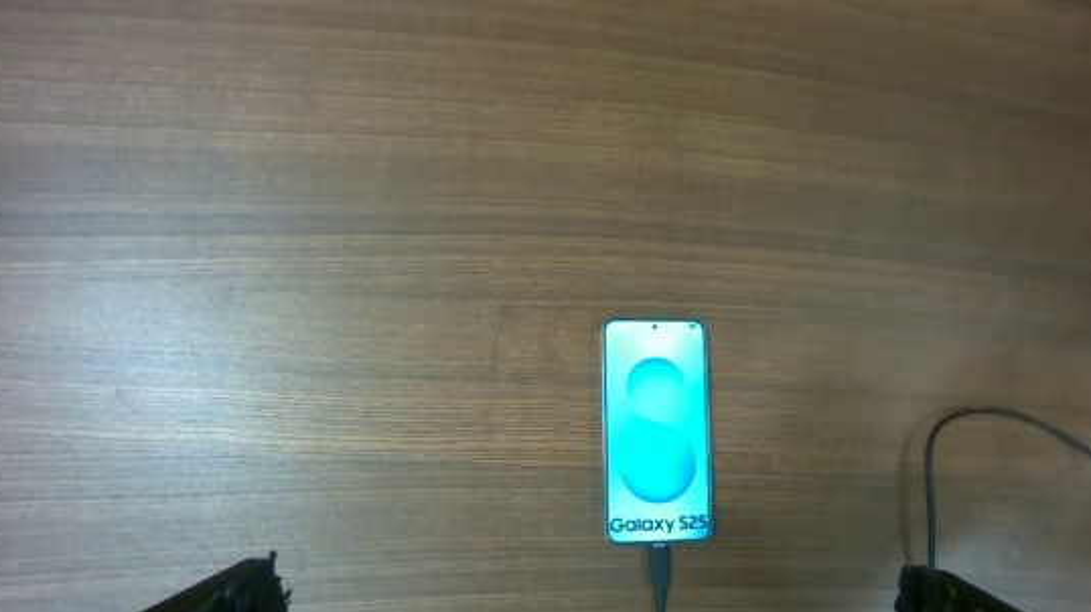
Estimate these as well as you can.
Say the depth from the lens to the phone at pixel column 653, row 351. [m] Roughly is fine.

0.44 metres

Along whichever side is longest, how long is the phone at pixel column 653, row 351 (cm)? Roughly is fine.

14 centimetres

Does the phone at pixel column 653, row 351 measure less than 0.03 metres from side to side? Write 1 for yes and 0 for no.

0

